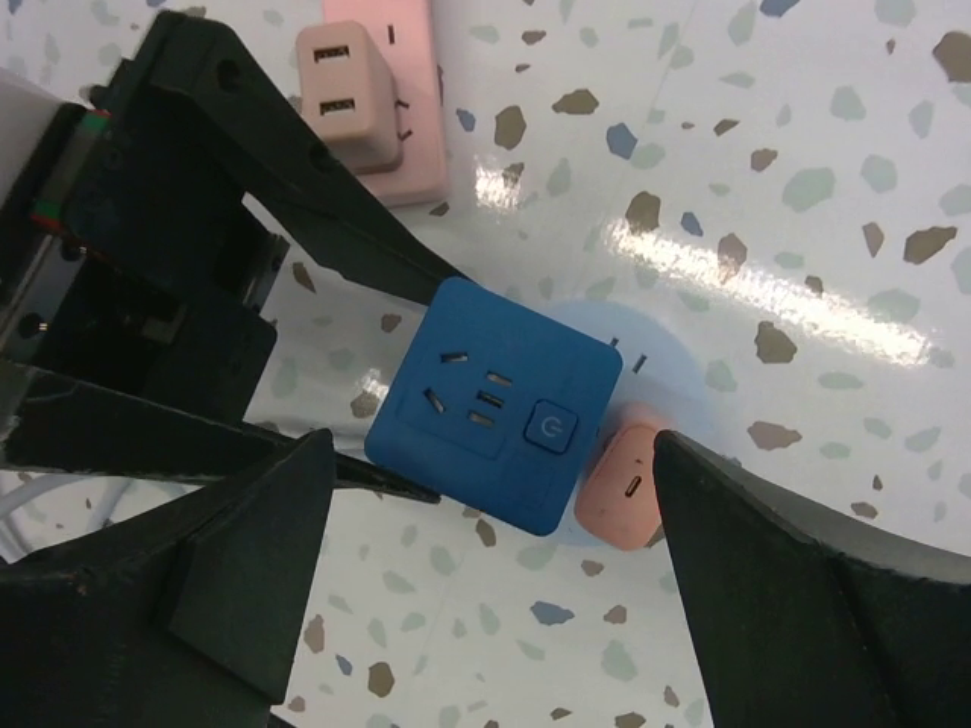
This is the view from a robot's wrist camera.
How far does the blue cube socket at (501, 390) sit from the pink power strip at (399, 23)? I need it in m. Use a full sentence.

The 3D distance between the pink power strip at (399, 23) and the blue cube socket at (501, 390) comes to 0.170 metres.

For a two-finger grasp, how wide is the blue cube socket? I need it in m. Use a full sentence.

The blue cube socket measures 0.059 metres across.

